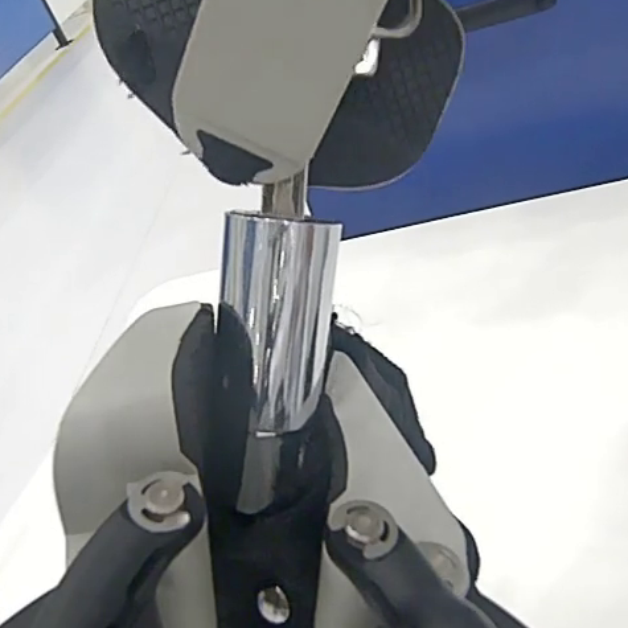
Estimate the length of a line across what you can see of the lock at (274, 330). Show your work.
Actual span ≈ 3.6 cm
Edges: (265, 437), (284, 215)
Span in the image = √((284 − 265)² + (437 − 215)²) = 223 px
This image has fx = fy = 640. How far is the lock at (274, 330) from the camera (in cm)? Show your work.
Depth = focal length × actual span ÷ span in the image = 640 × 3.6 ÷ 223 = 10.3 cm
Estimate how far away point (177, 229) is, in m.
2.126
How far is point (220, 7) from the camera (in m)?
0.080
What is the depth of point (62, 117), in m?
3.598
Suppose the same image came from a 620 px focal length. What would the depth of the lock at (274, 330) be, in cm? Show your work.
Depth = focal length × actual span ÷ span in the image = 620 × 3.6 ÷ 223 = 10.0 cm
